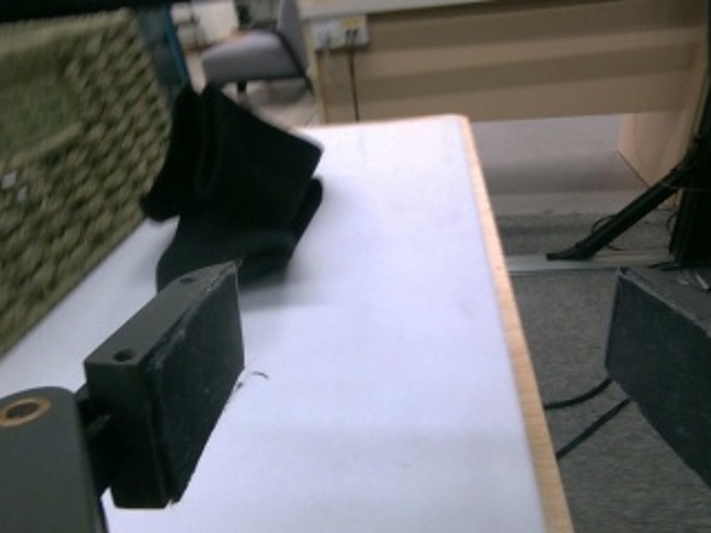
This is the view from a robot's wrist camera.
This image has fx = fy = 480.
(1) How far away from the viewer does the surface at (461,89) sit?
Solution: roughly 149.5 centimeters
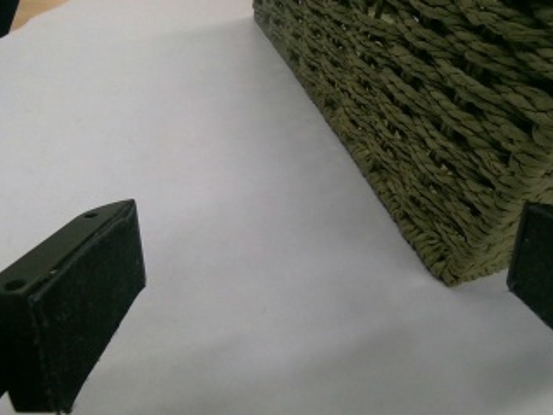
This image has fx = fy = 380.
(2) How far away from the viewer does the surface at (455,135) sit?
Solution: roughly 12.1 centimeters
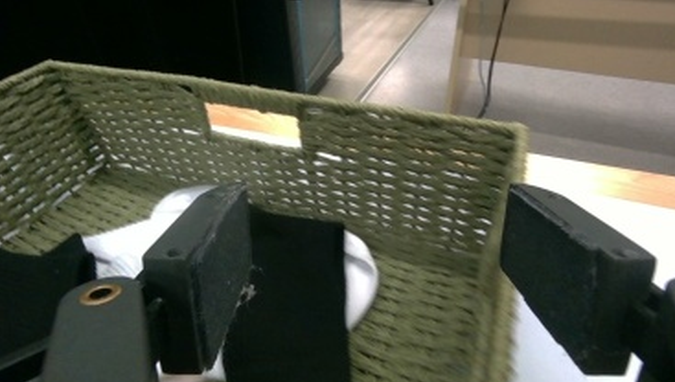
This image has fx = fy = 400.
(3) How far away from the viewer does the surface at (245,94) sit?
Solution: roughly 27.9 centimeters
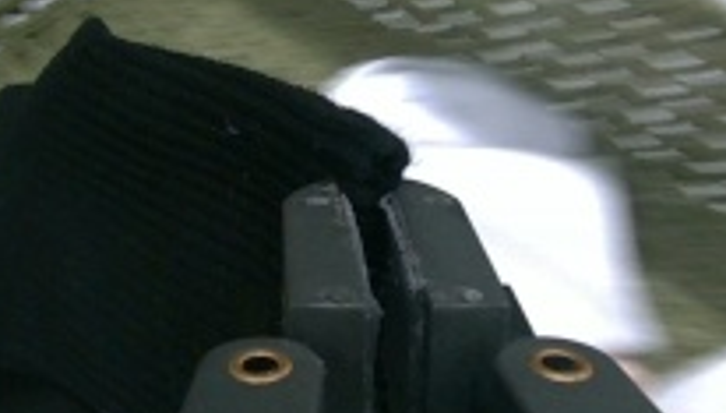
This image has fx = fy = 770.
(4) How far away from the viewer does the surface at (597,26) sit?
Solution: roughly 20.4 centimeters
